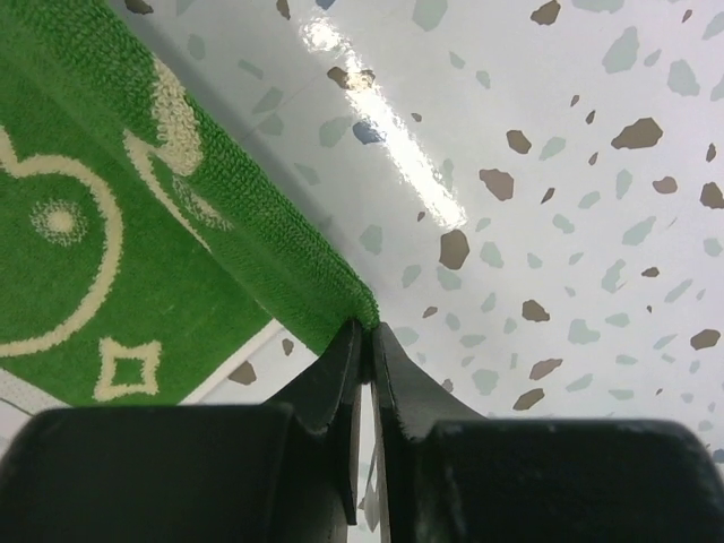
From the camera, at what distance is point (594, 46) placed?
19.2 cm

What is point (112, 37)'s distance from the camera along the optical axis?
0.113 metres

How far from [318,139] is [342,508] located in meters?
0.161

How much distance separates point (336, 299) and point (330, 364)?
40mm

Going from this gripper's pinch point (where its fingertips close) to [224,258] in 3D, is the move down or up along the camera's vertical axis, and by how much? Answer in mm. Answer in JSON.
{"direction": "up", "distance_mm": 24}

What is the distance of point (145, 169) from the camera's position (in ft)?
0.438

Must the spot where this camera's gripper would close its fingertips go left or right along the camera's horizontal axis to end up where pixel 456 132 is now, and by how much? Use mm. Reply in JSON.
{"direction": "right", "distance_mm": 40}

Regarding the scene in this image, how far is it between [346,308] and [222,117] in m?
0.104

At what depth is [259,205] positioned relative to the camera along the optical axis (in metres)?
0.129

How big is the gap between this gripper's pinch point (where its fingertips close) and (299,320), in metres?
0.023

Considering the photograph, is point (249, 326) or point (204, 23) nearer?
point (204, 23)

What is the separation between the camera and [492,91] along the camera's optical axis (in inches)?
7.64

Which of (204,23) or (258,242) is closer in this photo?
(258,242)

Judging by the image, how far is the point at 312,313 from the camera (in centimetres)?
14.7

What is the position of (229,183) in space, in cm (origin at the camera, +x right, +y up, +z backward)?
(-4.0, 2.7, -12.6)

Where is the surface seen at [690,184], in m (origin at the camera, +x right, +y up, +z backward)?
(0.163, 0.048, -0.224)

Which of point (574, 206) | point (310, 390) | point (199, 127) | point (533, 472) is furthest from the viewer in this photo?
point (574, 206)

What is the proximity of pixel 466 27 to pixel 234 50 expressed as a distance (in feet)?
0.312

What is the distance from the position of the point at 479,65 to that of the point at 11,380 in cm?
26.8

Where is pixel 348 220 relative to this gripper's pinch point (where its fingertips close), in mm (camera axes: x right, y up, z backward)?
(-9, 45, -60)

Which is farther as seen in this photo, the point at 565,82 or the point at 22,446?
the point at 565,82

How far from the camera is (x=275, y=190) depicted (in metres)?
0.129

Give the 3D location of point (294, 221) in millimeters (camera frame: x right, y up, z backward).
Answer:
(-22, 17, -130)

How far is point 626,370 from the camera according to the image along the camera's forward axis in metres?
0.269

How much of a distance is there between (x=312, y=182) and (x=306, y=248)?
76 millimetres

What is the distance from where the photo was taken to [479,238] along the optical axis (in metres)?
0.222

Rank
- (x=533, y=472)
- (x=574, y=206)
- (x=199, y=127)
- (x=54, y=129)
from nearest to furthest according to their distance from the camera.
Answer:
(x=533, y=472) < (x=199, y=127) < (x=54, y=129) < (x=574, y=206)
